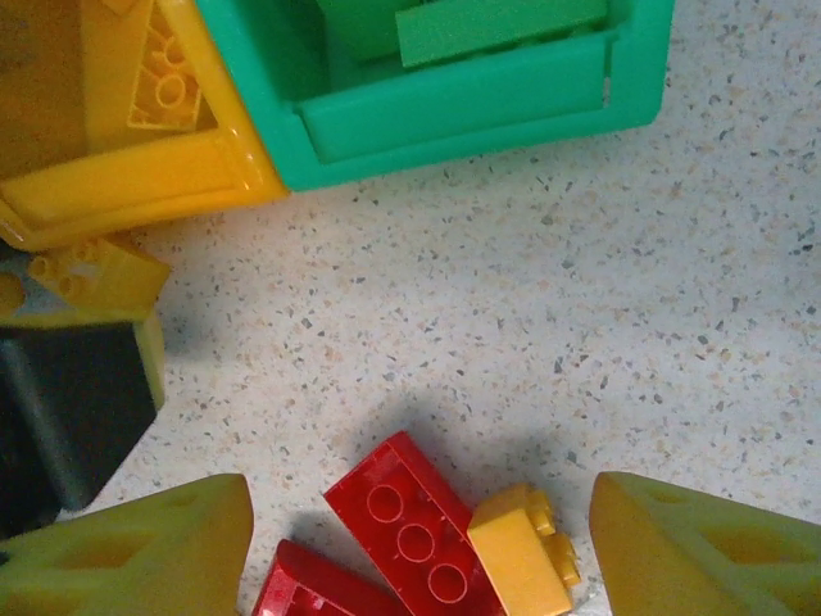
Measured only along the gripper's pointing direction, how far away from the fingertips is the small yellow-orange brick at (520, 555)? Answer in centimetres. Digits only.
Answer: 3.3
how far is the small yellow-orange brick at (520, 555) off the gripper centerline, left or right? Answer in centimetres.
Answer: right: 3.0
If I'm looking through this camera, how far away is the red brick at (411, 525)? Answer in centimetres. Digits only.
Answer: 16.6
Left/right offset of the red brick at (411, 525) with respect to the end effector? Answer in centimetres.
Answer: left: 0.2
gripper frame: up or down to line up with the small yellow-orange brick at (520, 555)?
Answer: down
